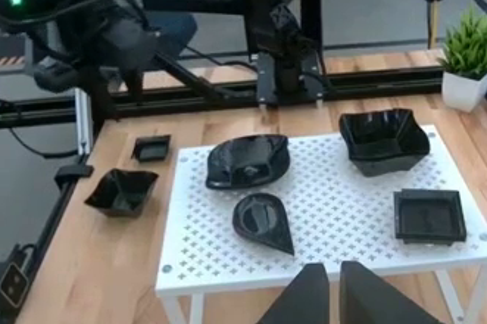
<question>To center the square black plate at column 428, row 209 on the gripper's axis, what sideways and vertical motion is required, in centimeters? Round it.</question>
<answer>12 cm right / 11 cm down</answer>
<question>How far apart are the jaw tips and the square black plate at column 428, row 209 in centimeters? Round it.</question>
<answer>37 cm</answer>
